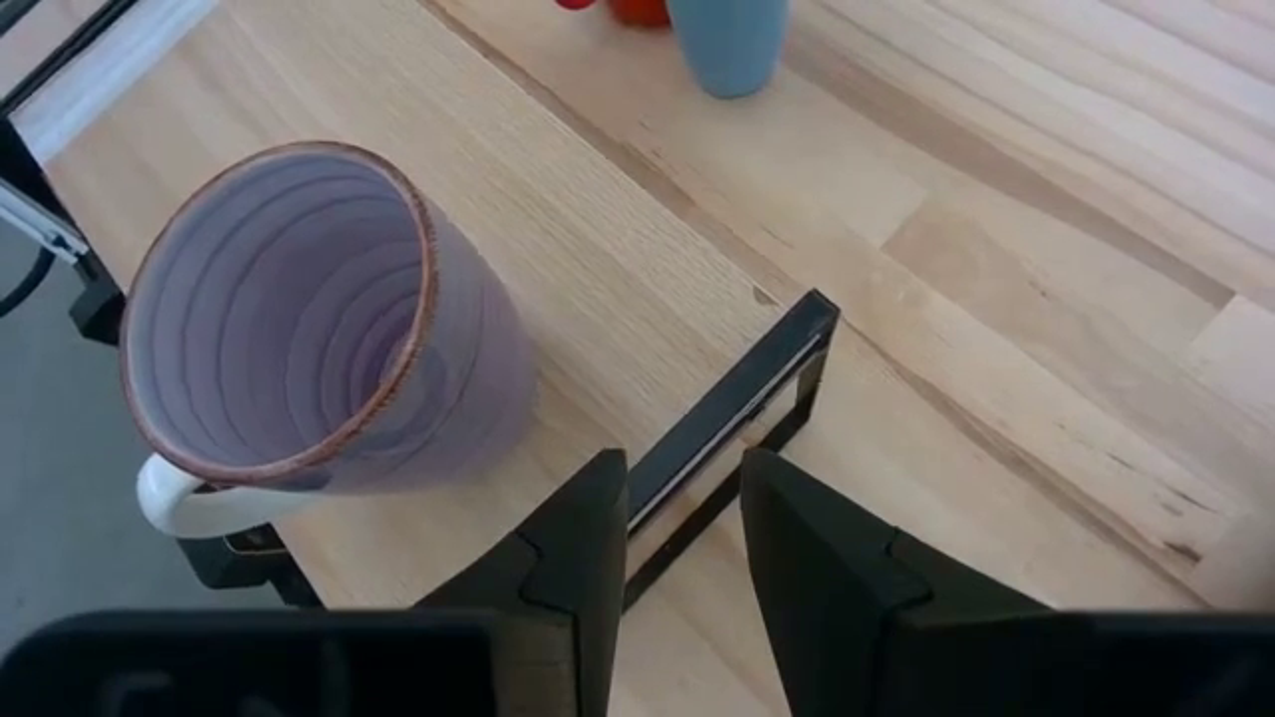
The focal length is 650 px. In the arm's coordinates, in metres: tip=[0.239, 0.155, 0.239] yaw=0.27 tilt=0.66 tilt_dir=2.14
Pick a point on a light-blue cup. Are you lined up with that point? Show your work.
Light-blue cup: pixel (732, 56)
Going straight down, the gripper lands at: (759, 519)
Offset right in the image ≈ 0.000 m
Offset up in the image ≈ 0.262 m
Image right, in the arm's axes = (cos(yaw), sin(yaw)) = (cos(0.27), sin(0.27)) = (0.964, 0.267)
Image up, in the arm's axes = (-sin(yaw), cos(yaw)) = (-0.267, 0.964)
Move = offset right × image right + offset up × image up = 0.000 × (0.964, 0.267) + 0.262 × (-0.267, 0.964) = (-0.070, 0.253) m
Target = tip + move = (0.239, 0.155) + (-0.070, 0.253) = (0.169, 0.408) m
Length of the move = √((-0.070)² + 0.253²) = 0.263 m
Lined up (within 0.02 m)? 0.263 ≥ 0.02, so no
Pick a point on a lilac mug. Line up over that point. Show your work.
Lilac mug: pixel (329, 371)
Going straight down, the gripper lands at: (759, 519)
Offset right in the image ≈ -0.129 m
Offset up in the image ≈ 0.042 m
Image right, in the arm's axes = (cos(yaw), sin(yaw)) = (cos(0.27), sin(0.27)) = (0.964, 0.267)
Image up, in the arm's axes = (-sin(yaw), cos(yaw)) = (-0.267, 0.964)
Move = offset right × image right + offset up × image up = -0.129 × (0.964, 0.267) + 0.042 × (-0.267, 0.964) = (-0.136, 0.006) m
Target = tip + move = (0.239, 0.155) + (-0.136, 0.006) = (0.103, 0.161) m
Length of the move = √((-0.136)² + 0.006²) = 0.136 m
Lined up before moving (within 0.02 m)? 0.136 ≥ 0.02, so no
